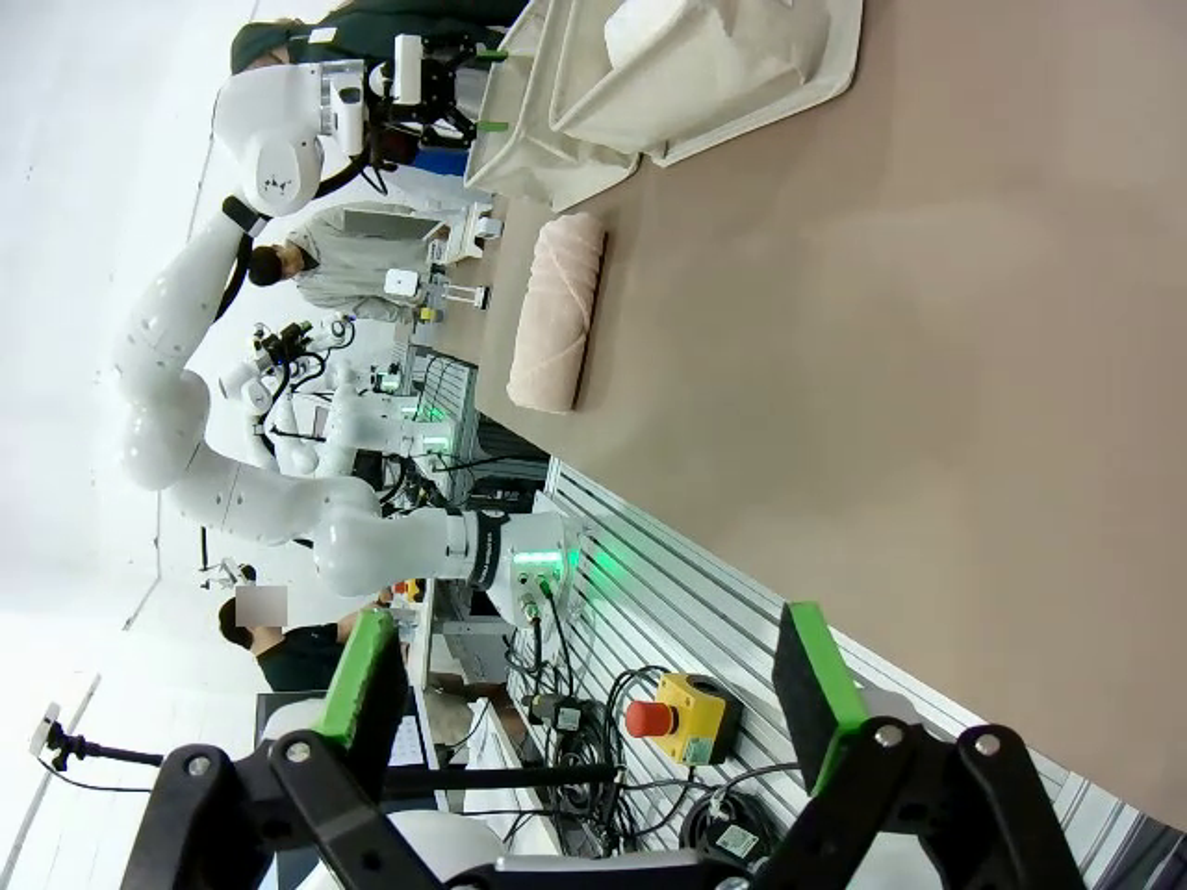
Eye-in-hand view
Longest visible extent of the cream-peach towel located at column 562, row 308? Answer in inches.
~8.4 in
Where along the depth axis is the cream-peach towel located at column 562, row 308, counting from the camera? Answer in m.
~0.689 m
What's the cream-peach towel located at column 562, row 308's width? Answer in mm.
~75 mm
